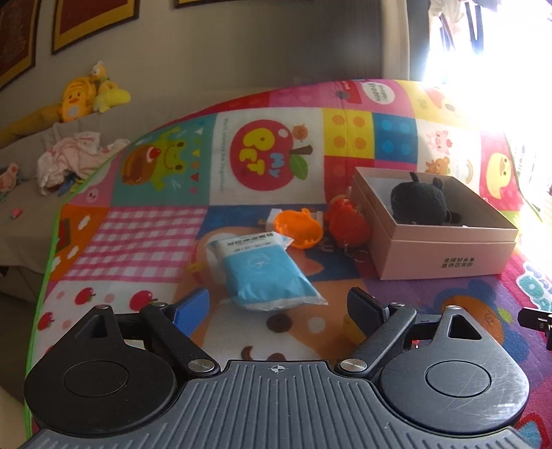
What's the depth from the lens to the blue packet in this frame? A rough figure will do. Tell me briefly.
Approximately 21 cm.
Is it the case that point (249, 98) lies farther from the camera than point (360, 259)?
yes
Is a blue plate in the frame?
no
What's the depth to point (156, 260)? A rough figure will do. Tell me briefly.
29 cm from the camera.
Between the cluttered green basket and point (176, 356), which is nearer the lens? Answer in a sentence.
This image doesn't seem to have a cluttered green basket in it.
